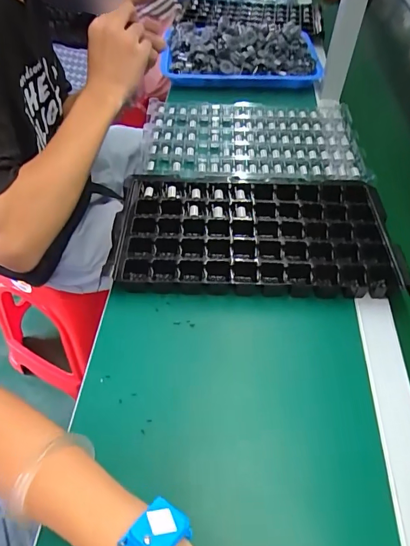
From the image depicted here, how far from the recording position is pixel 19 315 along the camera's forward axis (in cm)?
115.5

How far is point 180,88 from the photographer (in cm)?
85.1

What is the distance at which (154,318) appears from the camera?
0.483 metres

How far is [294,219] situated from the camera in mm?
565

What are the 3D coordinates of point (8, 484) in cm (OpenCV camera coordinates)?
(-13.9, 14.9, 29.6)

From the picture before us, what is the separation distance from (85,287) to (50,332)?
25.12 inches

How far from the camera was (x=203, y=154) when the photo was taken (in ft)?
2.228

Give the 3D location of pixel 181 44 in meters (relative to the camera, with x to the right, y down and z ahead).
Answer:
(-0.049, -0.480, 0.881)

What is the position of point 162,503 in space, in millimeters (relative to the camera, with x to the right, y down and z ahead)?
(-27, 147, 268)

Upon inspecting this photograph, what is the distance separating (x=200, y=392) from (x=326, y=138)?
0.498m

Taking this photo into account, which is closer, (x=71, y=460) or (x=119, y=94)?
(x=71, y=460)

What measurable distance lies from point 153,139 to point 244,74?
254 mm

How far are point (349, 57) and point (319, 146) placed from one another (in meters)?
0.201

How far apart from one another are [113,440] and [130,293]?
0.174 metres

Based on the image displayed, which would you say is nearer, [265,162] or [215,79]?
[265,162]

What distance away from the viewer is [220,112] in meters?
0.751

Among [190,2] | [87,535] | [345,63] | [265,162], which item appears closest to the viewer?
[87,535]

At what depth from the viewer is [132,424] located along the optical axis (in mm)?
405

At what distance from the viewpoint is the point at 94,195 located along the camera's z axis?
2.571 feet

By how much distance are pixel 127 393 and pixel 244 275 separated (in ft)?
0.633

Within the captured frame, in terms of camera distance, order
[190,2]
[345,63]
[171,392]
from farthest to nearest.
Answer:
1. [190,2]
2. [345,63]
3. [171,392]

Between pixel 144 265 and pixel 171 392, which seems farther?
pixel 144 265

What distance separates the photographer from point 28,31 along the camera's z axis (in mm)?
616
